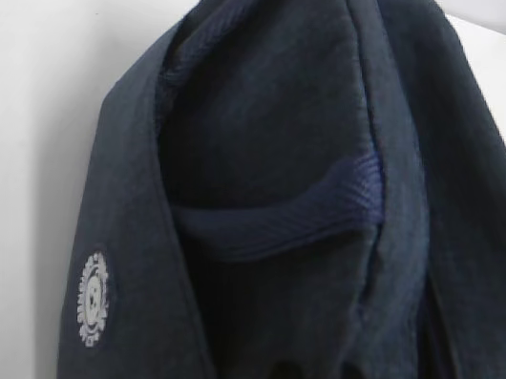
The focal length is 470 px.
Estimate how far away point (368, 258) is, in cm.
11.4
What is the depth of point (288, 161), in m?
0.14
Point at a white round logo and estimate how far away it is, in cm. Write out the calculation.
Pixel: (92, 309)
Opposite edges: (93, 254), (93, 346)
Span in pixels = 346 - 254 = 92 px
Real span ≈ 3.5 cm
Distance from the camera = focal length · real span / span in pixels = 470 · 3.5 / 92 = 17.9 cm
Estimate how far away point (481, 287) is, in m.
0.15
